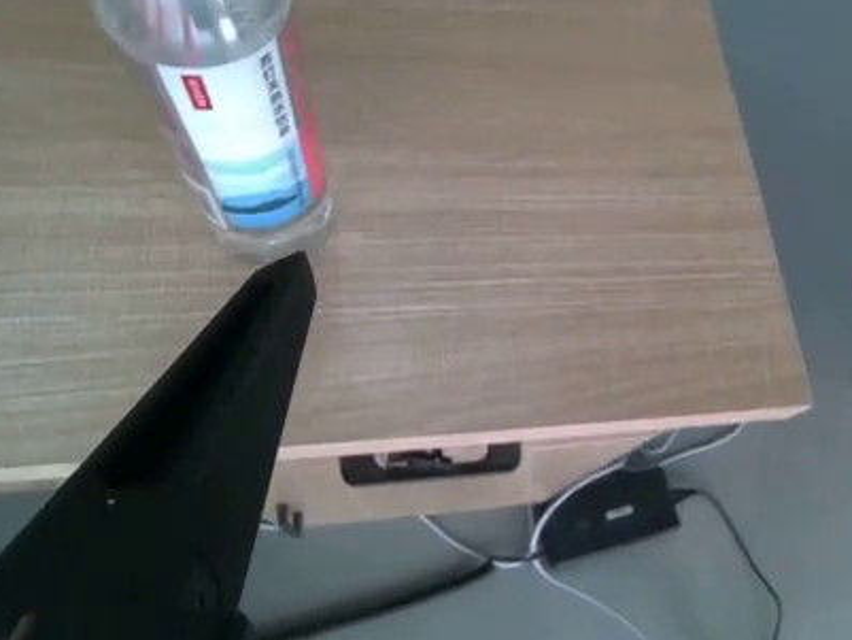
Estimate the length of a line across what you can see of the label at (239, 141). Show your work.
True size ~ 4.3 cm
Opposite edges: (194, 152), (308, 126)
Size in pixels = sqrt((308 - 194)**2 + (152 - 126)**2) = 117 px
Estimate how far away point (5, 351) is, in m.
0.292
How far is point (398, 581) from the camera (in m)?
0.957
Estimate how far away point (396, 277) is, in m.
0.336
